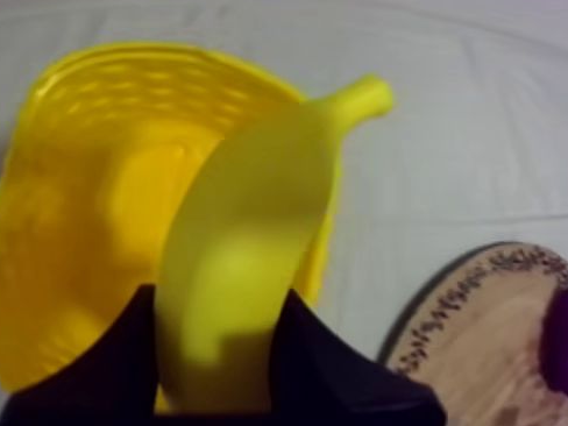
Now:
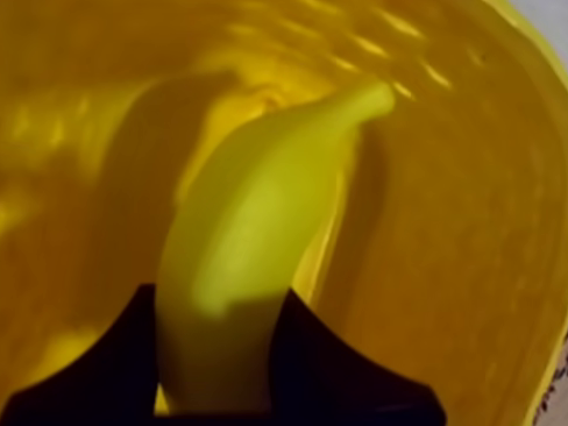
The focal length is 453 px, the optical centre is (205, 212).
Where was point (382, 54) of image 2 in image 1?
[238, 111]
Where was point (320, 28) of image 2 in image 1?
[203, 101]
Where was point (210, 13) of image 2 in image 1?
[146, 98]
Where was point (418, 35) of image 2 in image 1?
[247, 99]
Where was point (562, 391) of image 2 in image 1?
[441, 346]
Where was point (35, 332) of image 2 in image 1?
[47, 279]
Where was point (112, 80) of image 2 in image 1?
[95, 136]
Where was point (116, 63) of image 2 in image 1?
[98, 126]
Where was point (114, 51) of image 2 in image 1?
[96, 120]
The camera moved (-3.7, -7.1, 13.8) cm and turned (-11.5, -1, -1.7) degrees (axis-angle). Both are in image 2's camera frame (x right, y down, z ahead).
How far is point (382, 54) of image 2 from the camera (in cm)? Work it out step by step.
In image 1: (238, 111)
Lens distortion: too large to triangulate
Depth ≈ 15.1 cm
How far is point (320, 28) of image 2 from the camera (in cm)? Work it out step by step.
In image 1: (203, 101)
Lens distortion: too large to triangulate
Depth ≈ 15.8 cm
